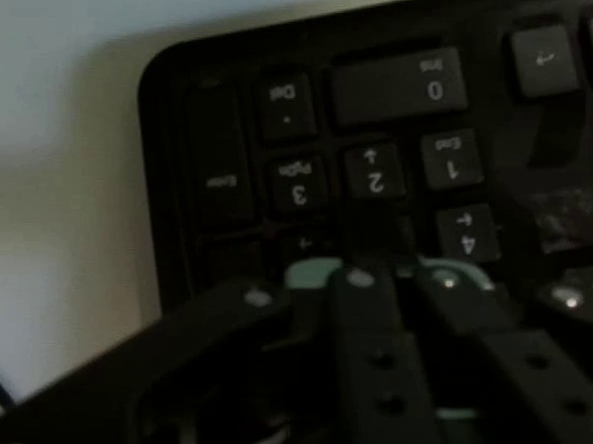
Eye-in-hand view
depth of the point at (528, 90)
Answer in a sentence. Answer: The estimated depth of the point at (528, 90) from the camera is 19 cm.
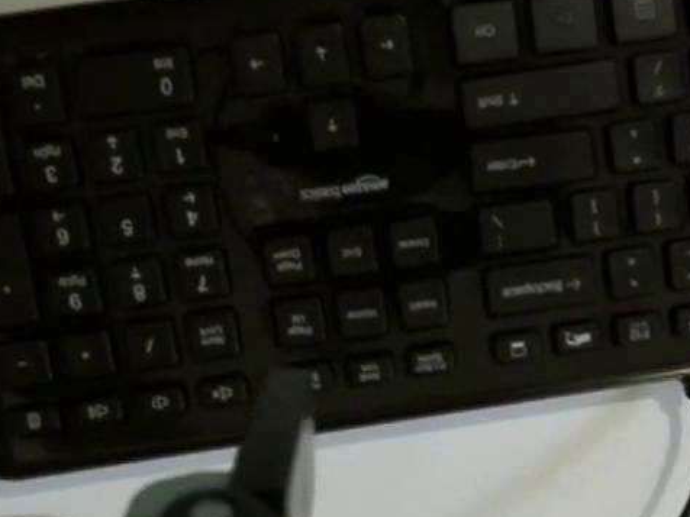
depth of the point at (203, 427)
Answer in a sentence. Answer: The estimated depth of the point at (203, 427) from the camera is 33 cm.
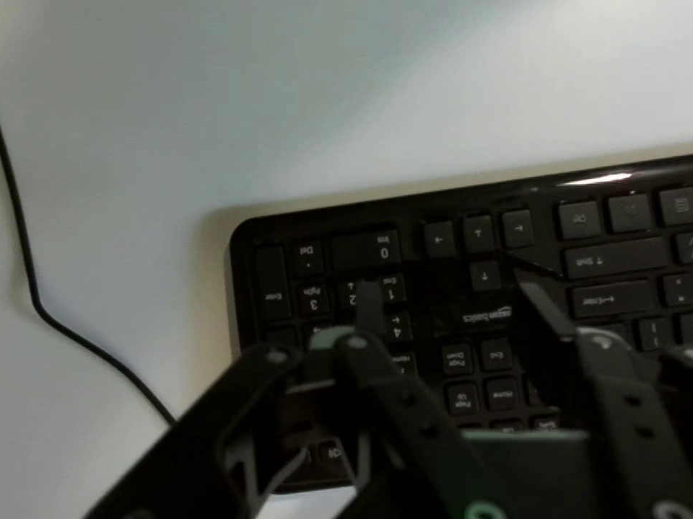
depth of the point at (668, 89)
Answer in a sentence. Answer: The estimated depth of the point at (668, 89) from the camera is 26 cm.
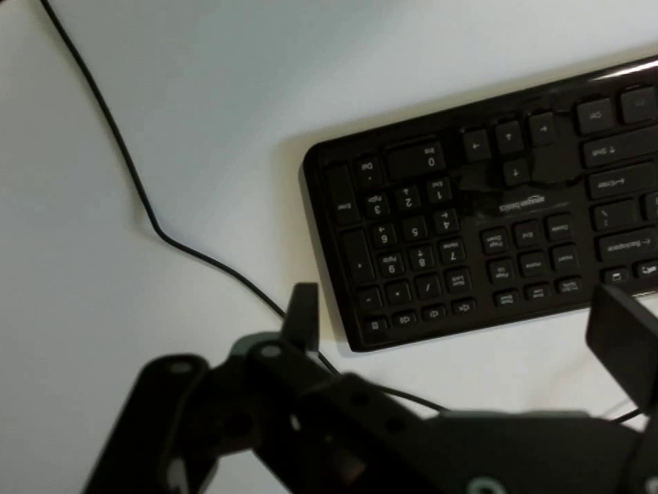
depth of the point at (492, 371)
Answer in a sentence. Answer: The estimated depth of the point at (492, 371) from the camera is 34 cm.
